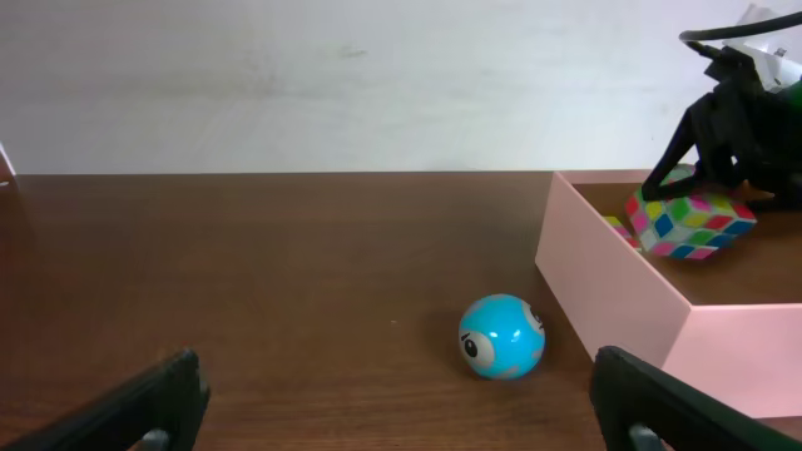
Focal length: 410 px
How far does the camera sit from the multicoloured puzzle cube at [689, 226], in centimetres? The multicoloured puzzle cube at [689, 226] sits about 31.0 centimetres away.
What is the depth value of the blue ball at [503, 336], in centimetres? Somewhere near 26.4 centimetres.
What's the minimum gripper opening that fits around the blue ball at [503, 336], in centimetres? That'd be about 5.6 centimetres.
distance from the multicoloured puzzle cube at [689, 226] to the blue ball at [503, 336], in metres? That's roughly 0.177 metres.
